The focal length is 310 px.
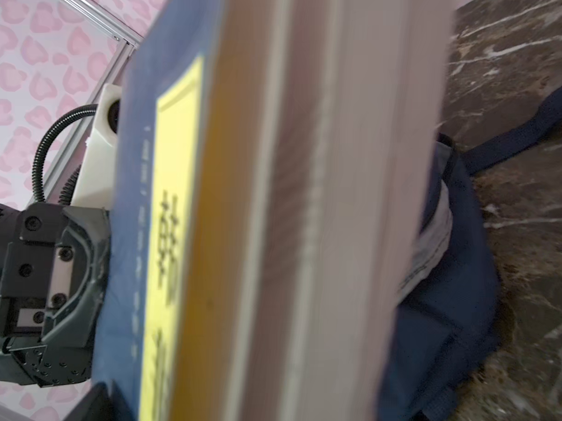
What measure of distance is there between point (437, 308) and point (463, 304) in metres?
0.02

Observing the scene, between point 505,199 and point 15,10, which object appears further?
point 15,10

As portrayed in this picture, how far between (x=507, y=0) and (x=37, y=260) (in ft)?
1.62

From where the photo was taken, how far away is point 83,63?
0.70 metres

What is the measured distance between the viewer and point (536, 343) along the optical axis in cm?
23.5

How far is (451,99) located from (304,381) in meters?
0.40

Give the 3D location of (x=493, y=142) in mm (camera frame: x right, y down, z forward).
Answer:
(180, -57, 314)

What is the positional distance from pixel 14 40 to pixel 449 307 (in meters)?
0.94

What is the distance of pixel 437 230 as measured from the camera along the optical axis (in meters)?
0.25

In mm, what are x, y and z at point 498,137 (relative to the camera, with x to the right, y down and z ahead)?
(183, -61, 313)

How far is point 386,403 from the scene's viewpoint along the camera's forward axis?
24.1 cm

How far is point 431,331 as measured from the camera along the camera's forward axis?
0.25 meters

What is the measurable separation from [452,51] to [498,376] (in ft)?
1.08

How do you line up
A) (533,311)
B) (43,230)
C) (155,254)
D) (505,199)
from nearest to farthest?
(155,254) → (43,230) → (533,311) → (505,199)

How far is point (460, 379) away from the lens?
248 millimetres

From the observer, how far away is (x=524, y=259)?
26.1 centimetres

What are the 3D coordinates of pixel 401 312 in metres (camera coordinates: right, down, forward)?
(0.086, 0.072, 0.259)

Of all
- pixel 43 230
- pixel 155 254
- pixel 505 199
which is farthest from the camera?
pixel 505 199

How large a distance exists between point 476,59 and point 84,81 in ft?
2.60

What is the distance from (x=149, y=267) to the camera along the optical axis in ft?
0.21

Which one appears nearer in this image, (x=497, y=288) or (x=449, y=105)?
(x=497, y=288)

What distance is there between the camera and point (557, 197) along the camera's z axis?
265 millimetres

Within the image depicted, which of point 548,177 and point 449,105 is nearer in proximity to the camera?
point 548,177
